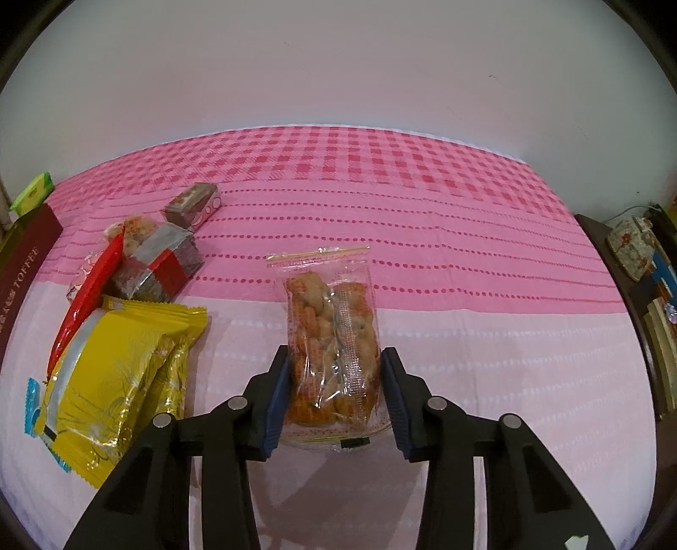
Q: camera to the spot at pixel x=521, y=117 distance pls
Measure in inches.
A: Roughly 10.7 inches from the viewpoint.
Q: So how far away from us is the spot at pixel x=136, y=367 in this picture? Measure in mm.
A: Roughly 82 millimeters.
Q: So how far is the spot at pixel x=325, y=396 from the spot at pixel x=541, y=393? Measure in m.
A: ~0.130 meters
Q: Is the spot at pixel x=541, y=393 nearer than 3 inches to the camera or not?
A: nope
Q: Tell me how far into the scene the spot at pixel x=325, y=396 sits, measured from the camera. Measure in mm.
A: Looks like 95 millimeters.
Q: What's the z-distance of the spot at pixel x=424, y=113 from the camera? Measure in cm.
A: It's about 30.0 centimeters away.
